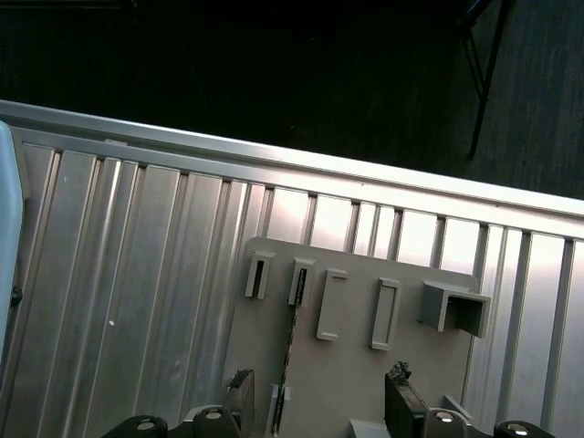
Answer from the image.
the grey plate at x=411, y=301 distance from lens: 12.5 inches.
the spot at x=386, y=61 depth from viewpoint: 46.4 inches.
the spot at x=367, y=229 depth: 13.0 inches.
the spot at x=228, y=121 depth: 45.5 inches.
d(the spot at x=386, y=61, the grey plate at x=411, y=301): 42.1 inches.
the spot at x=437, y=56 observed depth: 46.6 inches.
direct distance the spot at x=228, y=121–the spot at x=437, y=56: 28.4 inches.
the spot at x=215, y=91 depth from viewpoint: 45.8 inches.
